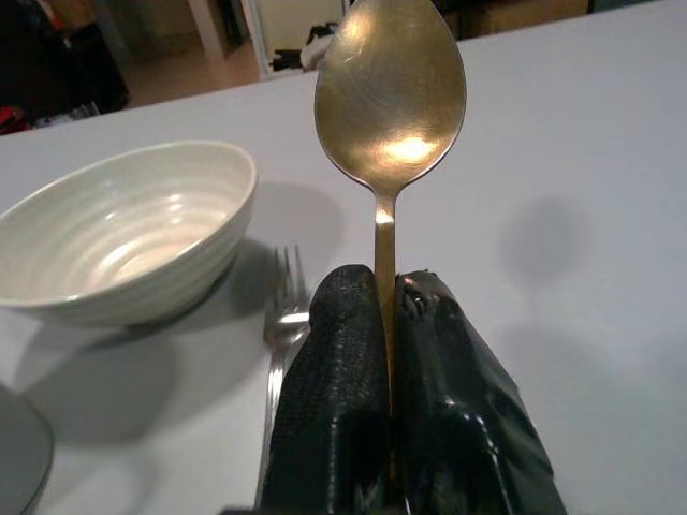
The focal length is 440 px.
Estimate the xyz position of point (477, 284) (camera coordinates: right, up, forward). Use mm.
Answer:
(70, -15, 236)

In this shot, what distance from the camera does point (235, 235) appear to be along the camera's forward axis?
0.221m

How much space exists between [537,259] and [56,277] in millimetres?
273

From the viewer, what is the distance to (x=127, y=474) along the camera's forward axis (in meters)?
0.187

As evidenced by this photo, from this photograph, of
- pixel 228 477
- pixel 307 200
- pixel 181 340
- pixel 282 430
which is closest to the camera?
pixel 282 430

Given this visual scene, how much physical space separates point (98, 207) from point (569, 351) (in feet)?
0.927

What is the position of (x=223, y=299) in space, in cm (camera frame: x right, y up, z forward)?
(-7.4, -2.5, 26.1)

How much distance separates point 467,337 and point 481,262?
0.189 m

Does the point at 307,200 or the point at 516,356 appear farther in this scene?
the point at 307,200

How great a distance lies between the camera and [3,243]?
9.31 inches

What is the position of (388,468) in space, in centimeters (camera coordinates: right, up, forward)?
(0.6, -3.2, 6.6)

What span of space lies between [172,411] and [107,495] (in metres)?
0.040

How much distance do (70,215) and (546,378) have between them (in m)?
0.282

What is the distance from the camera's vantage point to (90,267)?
0.262m

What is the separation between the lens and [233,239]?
223 mm

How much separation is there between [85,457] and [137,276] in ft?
0.296

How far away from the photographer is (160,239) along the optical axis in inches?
10.96

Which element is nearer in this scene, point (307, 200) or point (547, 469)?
point (547, 469)

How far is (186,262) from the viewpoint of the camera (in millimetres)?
194

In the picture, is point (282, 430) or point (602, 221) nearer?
point (282, 430)

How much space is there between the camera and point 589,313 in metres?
0.210

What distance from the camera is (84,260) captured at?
263 millimetres

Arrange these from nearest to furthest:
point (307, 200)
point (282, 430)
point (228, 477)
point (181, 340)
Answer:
point (282, 430) < point (228, 477) < point (181, 340) < point (307, 200)
